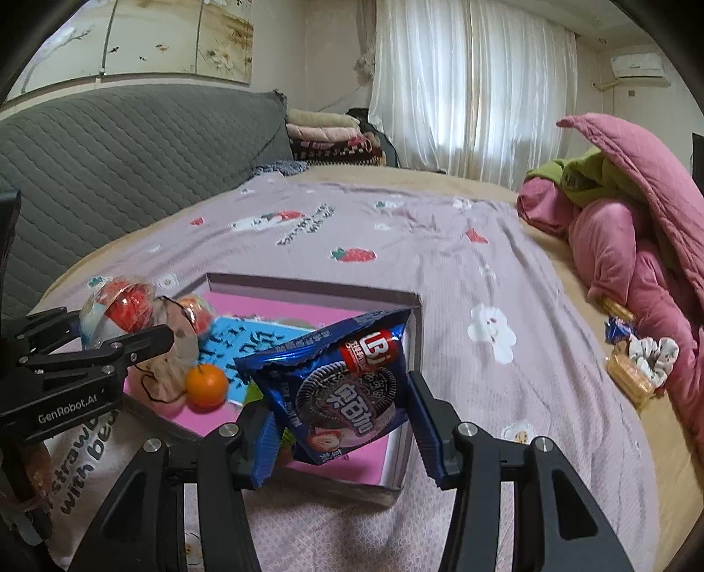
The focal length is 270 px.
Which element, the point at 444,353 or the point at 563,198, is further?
the point at 563,198

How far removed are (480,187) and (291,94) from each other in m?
1.926

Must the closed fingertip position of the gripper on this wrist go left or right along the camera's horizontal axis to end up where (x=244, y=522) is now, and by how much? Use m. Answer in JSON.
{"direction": "left", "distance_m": 0.026}

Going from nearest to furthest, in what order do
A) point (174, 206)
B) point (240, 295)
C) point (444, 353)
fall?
1. point (444, 353)
2. point (240, 295)
3. point (174, 206)

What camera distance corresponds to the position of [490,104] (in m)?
1.761

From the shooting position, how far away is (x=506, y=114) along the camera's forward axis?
177.5 centimetres

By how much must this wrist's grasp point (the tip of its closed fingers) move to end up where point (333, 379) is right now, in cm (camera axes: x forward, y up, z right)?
(-3.7, 1.2, -0.7)

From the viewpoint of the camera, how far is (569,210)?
1.878ft

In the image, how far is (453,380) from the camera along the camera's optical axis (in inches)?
8.97

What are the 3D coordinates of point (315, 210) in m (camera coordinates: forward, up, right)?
(0.650, 0.246, -0.086)

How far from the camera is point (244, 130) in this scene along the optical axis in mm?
1138

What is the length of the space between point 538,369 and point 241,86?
6.797ft

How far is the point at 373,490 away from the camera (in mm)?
124

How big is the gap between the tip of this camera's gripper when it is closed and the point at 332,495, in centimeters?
8.4

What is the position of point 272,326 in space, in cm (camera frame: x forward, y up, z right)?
(29.7, -2.1, -8.8)

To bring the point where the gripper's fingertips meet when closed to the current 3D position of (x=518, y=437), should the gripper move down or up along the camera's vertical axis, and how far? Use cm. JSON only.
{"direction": "down", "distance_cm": 7.2}

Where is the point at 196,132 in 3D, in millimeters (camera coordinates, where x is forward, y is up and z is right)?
(833, 749, -651)

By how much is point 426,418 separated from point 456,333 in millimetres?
227

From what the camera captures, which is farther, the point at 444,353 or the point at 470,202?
the point at 470,202

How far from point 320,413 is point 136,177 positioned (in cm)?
99.2

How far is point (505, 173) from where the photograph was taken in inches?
84.47

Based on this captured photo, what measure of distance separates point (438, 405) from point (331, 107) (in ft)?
9.526

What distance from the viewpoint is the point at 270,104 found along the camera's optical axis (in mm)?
1335

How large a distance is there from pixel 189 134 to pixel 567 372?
1327mm

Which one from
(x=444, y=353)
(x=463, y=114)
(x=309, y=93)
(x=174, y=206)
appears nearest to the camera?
(x=444, y=353)

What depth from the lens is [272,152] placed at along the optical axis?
1.405 m

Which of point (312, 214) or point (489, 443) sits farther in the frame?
point (312, 214)
